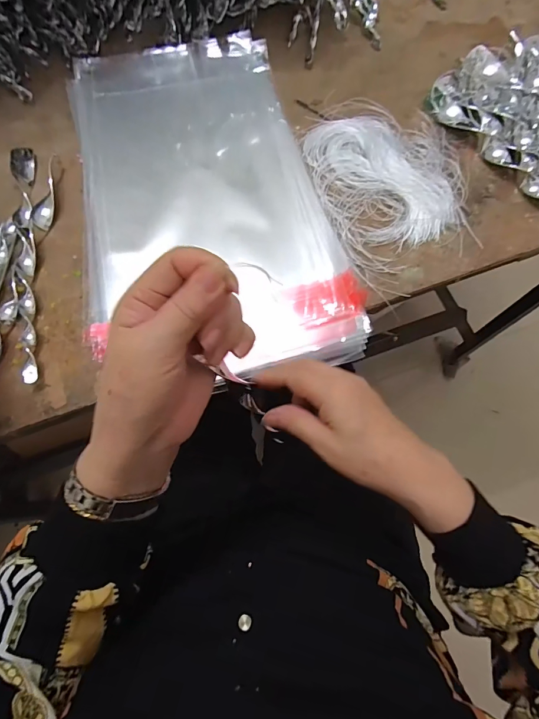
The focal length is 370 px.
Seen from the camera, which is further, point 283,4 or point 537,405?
point 537,405

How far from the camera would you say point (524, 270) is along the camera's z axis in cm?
92.6

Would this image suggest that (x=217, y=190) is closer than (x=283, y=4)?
Yes

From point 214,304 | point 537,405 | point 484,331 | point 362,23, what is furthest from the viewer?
point 537,405

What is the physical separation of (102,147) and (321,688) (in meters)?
0.540

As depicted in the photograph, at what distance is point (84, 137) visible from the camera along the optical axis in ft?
1.418

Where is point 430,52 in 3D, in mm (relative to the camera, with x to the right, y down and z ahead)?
(216, -413, 504)

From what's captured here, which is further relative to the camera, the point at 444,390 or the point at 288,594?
the point at 444,390

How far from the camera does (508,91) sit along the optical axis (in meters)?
0.425

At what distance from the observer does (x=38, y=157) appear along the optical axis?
44.5 cm

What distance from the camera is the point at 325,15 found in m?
0.513

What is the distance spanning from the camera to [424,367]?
3.818 ft

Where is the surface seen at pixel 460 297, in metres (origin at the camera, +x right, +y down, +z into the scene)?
(0.532, -0.172, 1.043)

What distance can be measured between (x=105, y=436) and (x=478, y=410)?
1119mm

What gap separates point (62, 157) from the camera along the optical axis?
44.2cm

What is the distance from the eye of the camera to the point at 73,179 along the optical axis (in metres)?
0.437

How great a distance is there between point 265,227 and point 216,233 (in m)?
0.054

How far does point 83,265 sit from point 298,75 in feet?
1.216

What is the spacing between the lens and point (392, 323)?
102.3 centimetres

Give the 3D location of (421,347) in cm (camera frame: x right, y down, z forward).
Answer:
(47.6, -3.8, 116.6)

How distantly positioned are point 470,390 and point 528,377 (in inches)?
6.10

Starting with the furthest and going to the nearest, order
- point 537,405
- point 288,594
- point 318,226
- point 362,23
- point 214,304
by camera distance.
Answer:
point 537,405 > point 362,23 > point 318,226 > point 288,594 > point 214,304

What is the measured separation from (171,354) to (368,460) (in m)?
0.156
